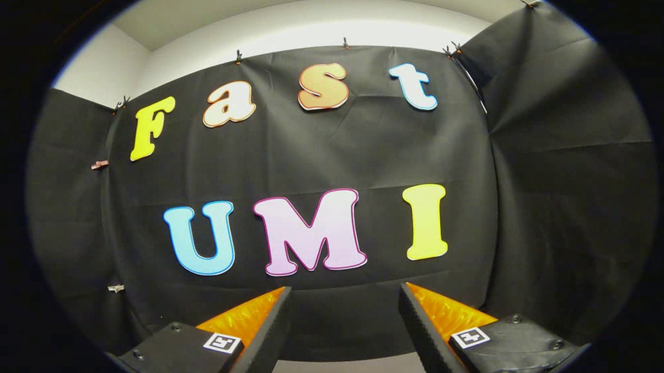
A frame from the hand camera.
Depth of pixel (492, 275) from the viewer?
68.0 centimetres.
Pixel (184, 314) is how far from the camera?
64.1 centimetres.
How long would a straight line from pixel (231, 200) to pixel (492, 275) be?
111.7 centimetres.
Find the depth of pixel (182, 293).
66.1 centimetres.
